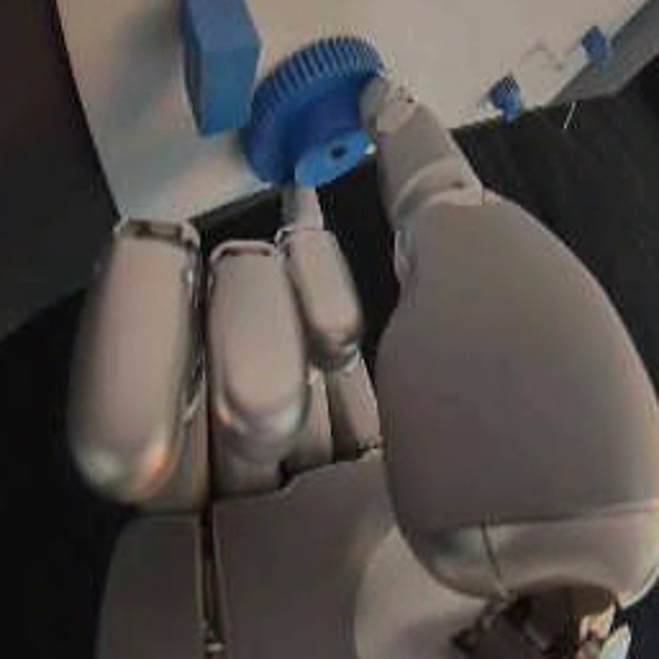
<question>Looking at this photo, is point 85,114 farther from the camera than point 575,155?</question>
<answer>no</answer>
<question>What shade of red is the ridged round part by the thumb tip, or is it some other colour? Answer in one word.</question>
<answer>Blue</answer>
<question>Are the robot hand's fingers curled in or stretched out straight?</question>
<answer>The fingers are curled in.</answer>
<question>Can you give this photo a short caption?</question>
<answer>Robotic hand at a board with blue parts</answer>
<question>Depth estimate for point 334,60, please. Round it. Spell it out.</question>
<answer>ten centimetres</answer>
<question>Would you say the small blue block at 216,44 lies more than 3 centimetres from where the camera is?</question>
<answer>yes</answer>
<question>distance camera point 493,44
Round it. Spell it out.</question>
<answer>fourteen centimetres</answer>
